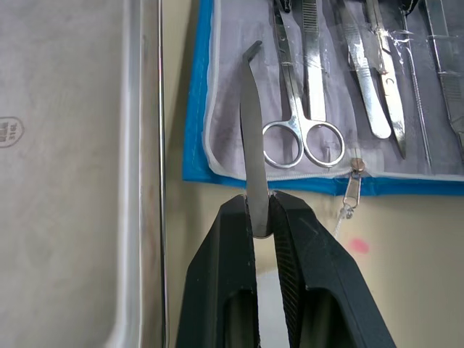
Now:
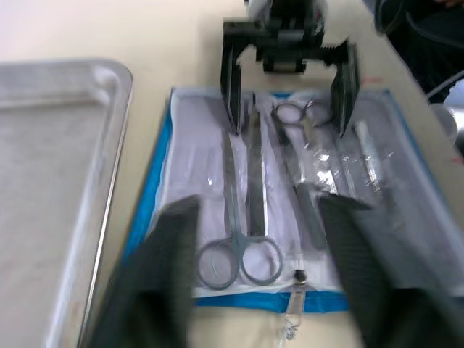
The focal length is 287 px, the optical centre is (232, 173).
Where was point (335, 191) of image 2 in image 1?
[396, 78]
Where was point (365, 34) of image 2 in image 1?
out of view
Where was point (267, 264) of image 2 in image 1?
[324, 151]
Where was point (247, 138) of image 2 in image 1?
[299, 15]
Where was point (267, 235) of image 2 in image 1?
[326, 121]
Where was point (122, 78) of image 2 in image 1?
out of view
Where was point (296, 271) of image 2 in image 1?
[354, 159]
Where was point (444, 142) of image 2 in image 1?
out of view
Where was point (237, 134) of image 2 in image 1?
[287, 10]
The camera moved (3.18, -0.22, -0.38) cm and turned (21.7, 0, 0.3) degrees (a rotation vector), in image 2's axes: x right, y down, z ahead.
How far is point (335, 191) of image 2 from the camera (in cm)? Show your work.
In image 1: (396, 78)
Lens distortion: small
With the camera's turn undone = (396, 78) rotated by (-21.7, 0, -0.3) degrees = (388, 189)
Shift in x = 388 − 335 = 53 px
Pixels from centre = 388 − 232 = 156 px
Depth = (focal length × move right − pixels from centre × move ahead) ÷ shift = (287 × 3.18 − 156 × (-0.38)) ÷ 53 = (912.66 − (-59.28)) ÷ 53 = 971.94 ÷ 53 = 18.3 cm
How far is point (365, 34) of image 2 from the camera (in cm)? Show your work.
In image 1: out of view, so can't triangulate
Depth by eye ≈ 30.2 cm
